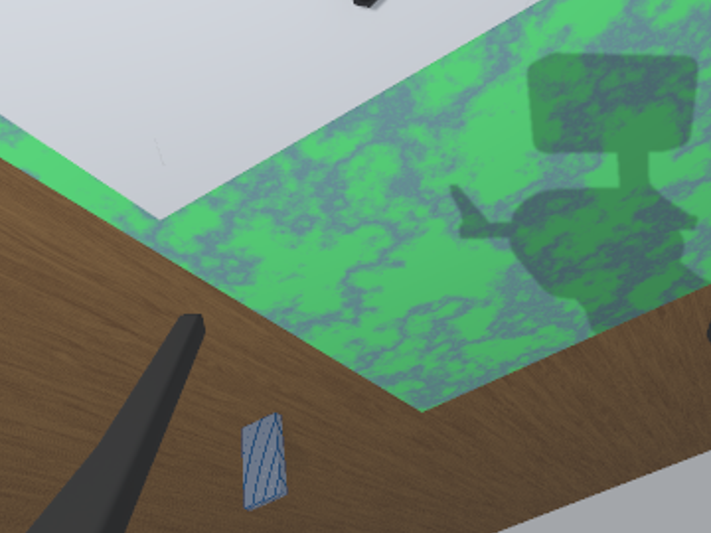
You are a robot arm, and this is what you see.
Report the depth value at the surface at (364, 34).
The camera is 0.283 meters from the surface at (364, 34).
Between the surface at (85, 22) and the surface at (121, 113), which is at greater depth?
The surface at (121, 113) is the farther one.
distance from the surface at (121, 113) to the surface at (364, 34)?
Roughly 0.125 meters in a straight line.
